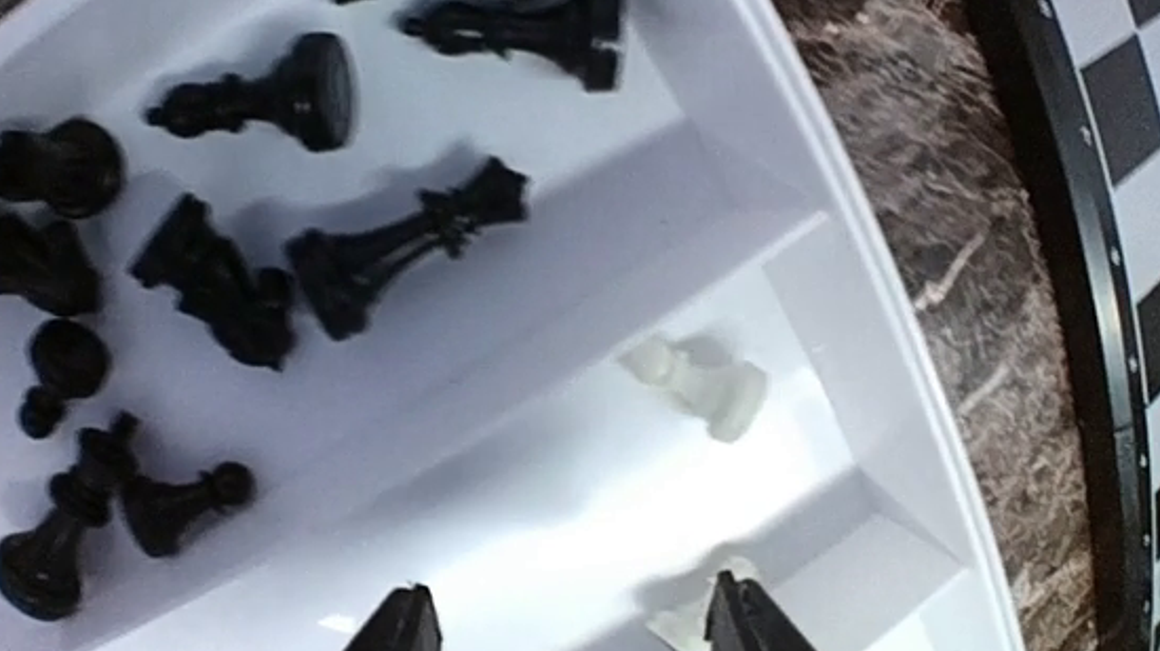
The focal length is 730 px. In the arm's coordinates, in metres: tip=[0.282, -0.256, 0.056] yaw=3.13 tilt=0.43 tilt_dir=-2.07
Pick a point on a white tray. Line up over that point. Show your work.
White tray: pixel (694, 180)
Going straight down, the gripper lands at: (530, 513)
Gap right in the picture: about 0.031 m
Gap up in the picture: about 0.062 m
Picture right, in the arm's axes = (cos(yaw), sin(yaw)) = (cos(3.13), sin(3.13)) = (-1.000, 0.012)
Picture up, in the arm's axes = (-sin(yaw), cos(yaw)) = (-0.012, -1.000)
Move = gap right * picture right + gap up * picture up = 0.031 * (-1.000, 0.012) + 0.062 * (-0.012, -1.000) = (-0.032, -0.062) m
New position = tip + move = (0.282, -0.256) + (-0.032, -0.062) = (0.250, -0.318) m
Length of the move = sqrt((-0.032)^2 + (-0.062)^2) = 0.070 m
Lined up to begin with (within 0.02 m)? 0.070 >= 0.02, so no
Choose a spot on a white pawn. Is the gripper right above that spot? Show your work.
White pawn: pixel (724, 395)
Going straight down, the gripper lands at: (530, 513)
Gap right in the picture: about 0.038 m
Gap up in the picture: about 0.021 m
Picture right, in the arm's axes = (cos(yaw), sin(yaw)) = (cos(3.13), sin(3.13)) = (-1.000, 0.012)
Picture up, in the arm's axes = (-sin(yaw), cos(yaw)) = (-0.012, -1.000)
Move = gap right * picture right + gap up * picture up = 0.038 * (-1.000, 0.012) + 0.021 * (-0.012, -1.000) = (-0.038, -0.021) m
New position = tip + move = (0.282, -0.256) + (-0.038, -0.021) = (0.244, -0.277) m
Length of the move = sqrt((-0.038)^2 + (-0.021)^2) = 0.043 m
Lined up (within 0.02 m)? 0.043 >= 0.02, so no
